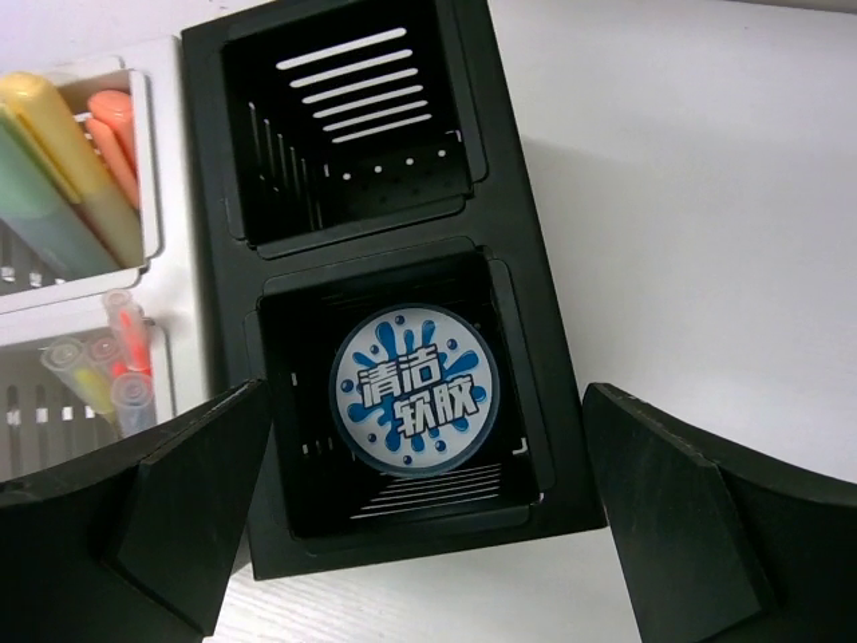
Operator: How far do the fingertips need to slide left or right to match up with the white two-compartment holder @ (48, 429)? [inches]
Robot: 6.0 inches to the left.
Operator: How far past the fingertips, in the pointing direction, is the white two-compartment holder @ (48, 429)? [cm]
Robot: 2.2 centimeters.
